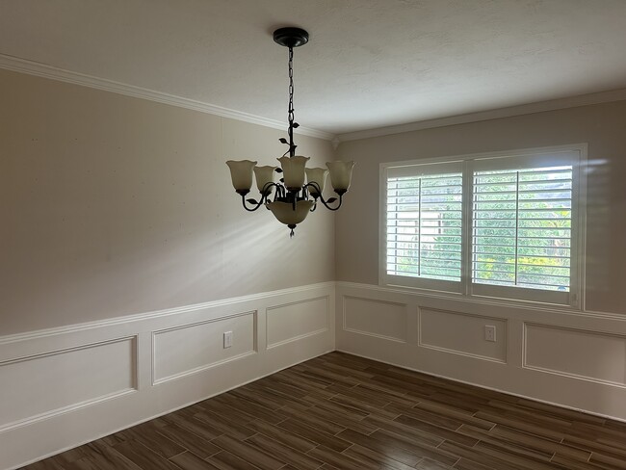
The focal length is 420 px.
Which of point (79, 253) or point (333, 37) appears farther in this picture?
point (79, 253)

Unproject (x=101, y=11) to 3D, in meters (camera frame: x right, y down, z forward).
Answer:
(-1.00, -1.06, 2.01)

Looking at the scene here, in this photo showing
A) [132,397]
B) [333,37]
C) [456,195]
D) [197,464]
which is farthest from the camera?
[456,195]

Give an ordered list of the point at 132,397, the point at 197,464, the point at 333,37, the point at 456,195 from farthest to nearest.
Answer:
the point at 456,195 > the point at 132,397 > the point at 197,464 > the point at 333,37

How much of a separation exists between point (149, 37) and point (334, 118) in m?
2.19

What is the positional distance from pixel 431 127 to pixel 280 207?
2662 millimetres

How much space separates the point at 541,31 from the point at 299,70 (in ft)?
4.65

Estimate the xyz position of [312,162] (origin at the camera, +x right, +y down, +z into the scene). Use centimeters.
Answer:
(-1, -82, 478)

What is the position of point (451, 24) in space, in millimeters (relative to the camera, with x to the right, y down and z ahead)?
(709, -1079, 2178)

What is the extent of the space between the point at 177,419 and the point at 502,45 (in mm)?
3452

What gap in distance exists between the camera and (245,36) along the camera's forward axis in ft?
7.53

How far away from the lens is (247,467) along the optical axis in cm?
271

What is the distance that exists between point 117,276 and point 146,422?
1160mm

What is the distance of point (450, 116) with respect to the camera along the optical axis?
4090 mm

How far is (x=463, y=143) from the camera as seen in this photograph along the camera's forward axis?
4070 millimetres

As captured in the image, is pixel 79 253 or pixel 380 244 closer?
pixel 79 253

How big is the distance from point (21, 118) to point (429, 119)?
340 centimetres

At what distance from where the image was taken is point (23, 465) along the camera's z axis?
2.70 meters

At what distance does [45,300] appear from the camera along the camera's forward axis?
2797 millimetres

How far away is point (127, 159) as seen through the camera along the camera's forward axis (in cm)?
321

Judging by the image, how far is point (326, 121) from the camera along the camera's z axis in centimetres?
434

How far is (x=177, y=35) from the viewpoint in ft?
7.48

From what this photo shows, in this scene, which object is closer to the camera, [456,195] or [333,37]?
[333,37]
